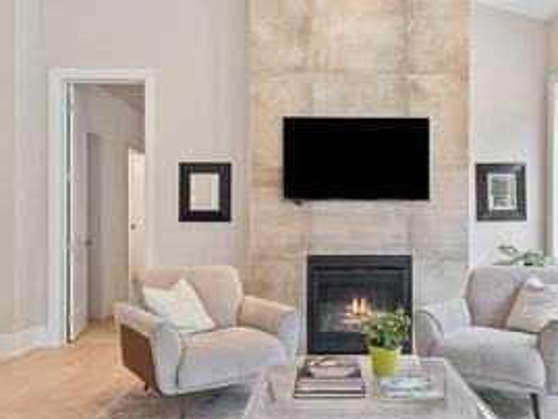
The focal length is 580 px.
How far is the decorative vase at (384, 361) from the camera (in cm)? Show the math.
Endpoints: (382, 346), (382, 378)
True size ~ 13.9 cm
Apparent size = 378 - 346 = 32 px
Distance = focal length * true size / apparent size = 580 * 13.9 / 32 = 251.9 cm
